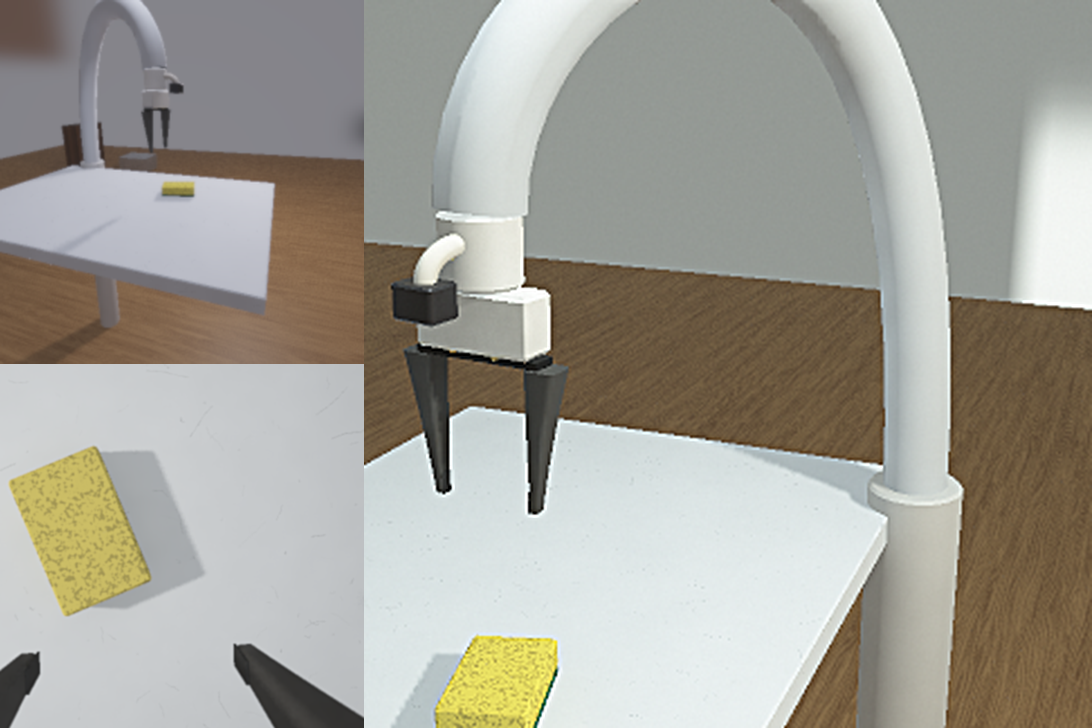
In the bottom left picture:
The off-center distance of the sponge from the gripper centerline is 3.4 cm to the left.
